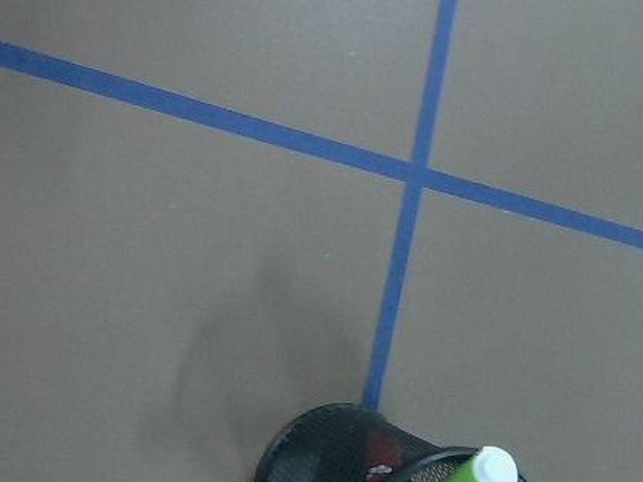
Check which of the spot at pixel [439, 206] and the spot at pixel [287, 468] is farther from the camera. spot at pixel [439, 206]
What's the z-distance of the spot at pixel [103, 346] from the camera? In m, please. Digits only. 0.30
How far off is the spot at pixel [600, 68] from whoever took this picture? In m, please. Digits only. 0.42
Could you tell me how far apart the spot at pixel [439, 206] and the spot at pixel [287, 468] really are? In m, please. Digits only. 0.15
